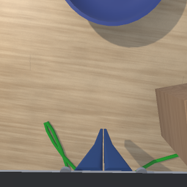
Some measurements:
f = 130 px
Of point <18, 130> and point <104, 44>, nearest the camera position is point <104, 44>.
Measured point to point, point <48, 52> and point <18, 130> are 9.1 centimeters apart.
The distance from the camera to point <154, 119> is 14.0 centimeters.
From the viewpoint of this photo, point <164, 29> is 12.3 centimeters away.
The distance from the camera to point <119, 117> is 14.3 centimeters.
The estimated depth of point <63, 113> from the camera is 14.7 centimeters.
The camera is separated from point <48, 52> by 13.7 centimeters.
